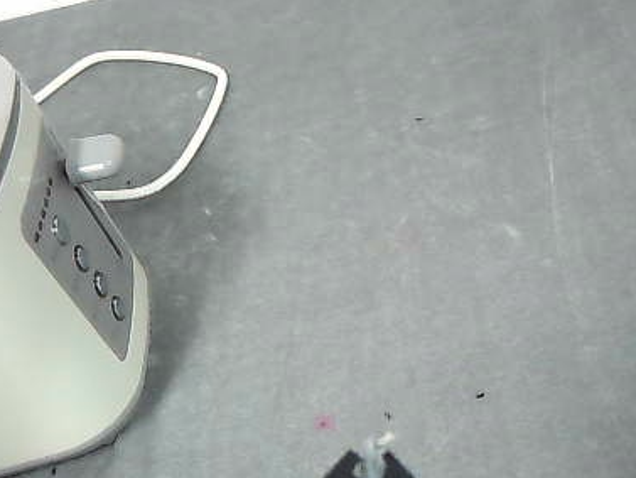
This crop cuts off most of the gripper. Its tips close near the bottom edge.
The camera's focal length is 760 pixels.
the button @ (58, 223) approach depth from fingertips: 24.2 centimetres
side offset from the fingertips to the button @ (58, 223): Left 15.4 centimetres
